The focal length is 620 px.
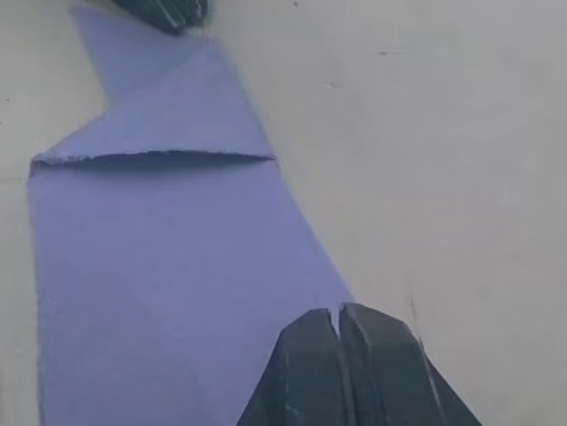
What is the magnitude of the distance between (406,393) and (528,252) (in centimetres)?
6.2

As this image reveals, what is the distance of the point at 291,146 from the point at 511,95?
2.17 inches

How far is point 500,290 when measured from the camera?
0.112 meters

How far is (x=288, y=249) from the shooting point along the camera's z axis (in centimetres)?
11.5

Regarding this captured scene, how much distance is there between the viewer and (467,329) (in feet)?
0.350

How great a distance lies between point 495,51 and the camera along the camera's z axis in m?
0.157

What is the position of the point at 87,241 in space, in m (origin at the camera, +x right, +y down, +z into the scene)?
(-0.036, 0.005, 0.112)

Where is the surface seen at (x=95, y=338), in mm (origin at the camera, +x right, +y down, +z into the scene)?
(-31, 21, 101)

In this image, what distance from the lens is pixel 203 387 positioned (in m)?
0.097

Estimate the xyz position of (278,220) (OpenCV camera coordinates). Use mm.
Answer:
(-1, 2, 120)

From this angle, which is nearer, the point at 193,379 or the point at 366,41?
the point at 193,379

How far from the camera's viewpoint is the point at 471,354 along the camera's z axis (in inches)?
4.07

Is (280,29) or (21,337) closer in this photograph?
(21,337)

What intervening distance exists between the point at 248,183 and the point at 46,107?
0.172 ft

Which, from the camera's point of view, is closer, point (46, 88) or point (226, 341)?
point (226, 341)

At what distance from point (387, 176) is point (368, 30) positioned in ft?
0.163

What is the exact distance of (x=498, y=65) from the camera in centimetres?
15.4

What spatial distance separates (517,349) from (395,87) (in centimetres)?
7.0

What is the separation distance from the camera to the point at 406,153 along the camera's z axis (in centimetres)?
13.4

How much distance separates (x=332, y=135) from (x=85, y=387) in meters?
0.074

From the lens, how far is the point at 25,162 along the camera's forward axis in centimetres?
13.0
